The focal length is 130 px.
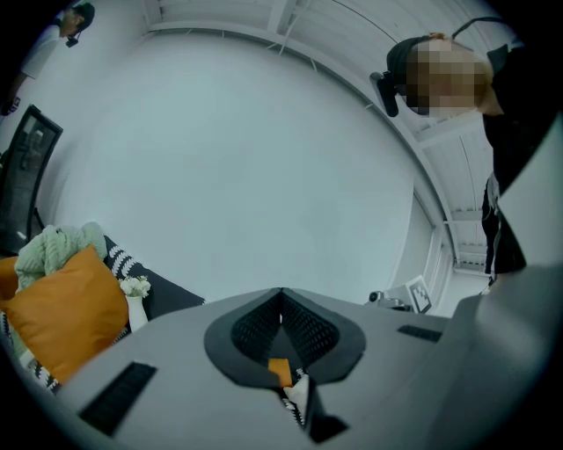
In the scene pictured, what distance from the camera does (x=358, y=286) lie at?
0.916m

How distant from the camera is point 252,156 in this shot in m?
0.702

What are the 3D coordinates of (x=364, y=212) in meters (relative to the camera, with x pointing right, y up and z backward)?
(0.641, 0.094, -0.925)

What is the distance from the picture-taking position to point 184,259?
23.49 inches

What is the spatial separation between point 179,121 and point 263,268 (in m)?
1.049

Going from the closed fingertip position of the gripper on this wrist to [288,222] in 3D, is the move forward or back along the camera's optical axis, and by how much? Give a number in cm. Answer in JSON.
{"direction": "forward", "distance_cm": 64.3}

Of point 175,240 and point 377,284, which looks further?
point 377,284

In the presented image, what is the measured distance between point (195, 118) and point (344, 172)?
1063 mm

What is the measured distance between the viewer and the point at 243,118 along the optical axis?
0.688m

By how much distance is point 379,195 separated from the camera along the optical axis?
38.78 inches

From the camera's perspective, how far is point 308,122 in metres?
0.795

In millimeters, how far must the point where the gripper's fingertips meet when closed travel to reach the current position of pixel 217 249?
642

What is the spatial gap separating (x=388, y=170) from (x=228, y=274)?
160.3cm

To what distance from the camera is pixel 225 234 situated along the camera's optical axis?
66.2 cm

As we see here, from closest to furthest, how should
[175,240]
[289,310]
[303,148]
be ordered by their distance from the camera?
[289,310]
[175,240]
[303,148]

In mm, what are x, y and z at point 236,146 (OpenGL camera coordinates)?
(-260, 451, -678)

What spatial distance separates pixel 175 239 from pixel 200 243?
0.458 ft

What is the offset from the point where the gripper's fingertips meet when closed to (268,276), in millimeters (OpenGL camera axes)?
(-80, -241, -608)

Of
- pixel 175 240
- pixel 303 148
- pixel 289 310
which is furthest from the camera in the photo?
pixel 303 148

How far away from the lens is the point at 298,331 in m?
0.082

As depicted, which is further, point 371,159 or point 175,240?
point 371,159

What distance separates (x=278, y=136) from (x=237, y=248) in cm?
71.0

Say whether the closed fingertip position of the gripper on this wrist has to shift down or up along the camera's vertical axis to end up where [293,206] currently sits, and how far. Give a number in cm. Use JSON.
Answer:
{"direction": "up", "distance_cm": 16.0}

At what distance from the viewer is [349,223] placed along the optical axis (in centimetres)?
87.9

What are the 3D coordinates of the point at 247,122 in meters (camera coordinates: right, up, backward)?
(-0.210, 0.635, -0.694)

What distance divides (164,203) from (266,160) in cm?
61.2

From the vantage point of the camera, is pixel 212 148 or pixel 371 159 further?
pixel 371 159
